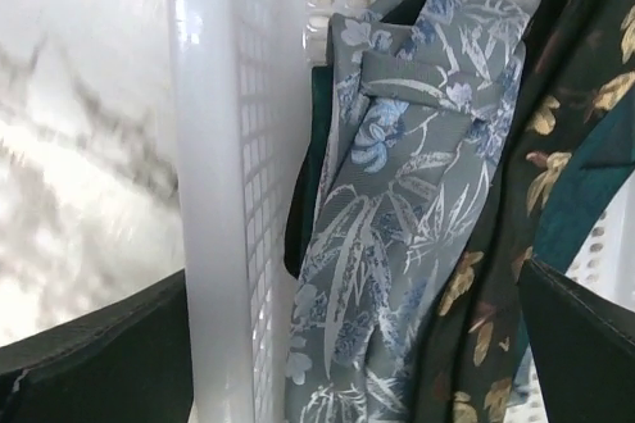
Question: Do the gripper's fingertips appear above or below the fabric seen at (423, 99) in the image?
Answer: The gripper's fingertips appear below the fabric seen at (423, 99) in the image.

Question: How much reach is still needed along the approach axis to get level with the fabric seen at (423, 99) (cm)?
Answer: 4.5 centimeters forward.

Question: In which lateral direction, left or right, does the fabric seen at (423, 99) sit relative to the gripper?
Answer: Right for the fabric seen at (423, 99).

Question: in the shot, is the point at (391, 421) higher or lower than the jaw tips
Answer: In the shot, the point at (391, 421) appears lower than the jaw tips.

